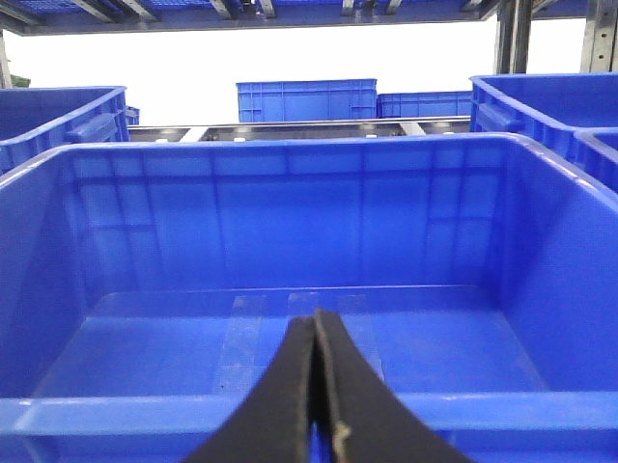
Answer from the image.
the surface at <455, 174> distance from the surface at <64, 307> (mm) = 365
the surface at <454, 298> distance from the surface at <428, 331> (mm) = 57
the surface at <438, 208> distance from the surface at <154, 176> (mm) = 264
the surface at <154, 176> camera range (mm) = 432
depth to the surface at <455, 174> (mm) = 429
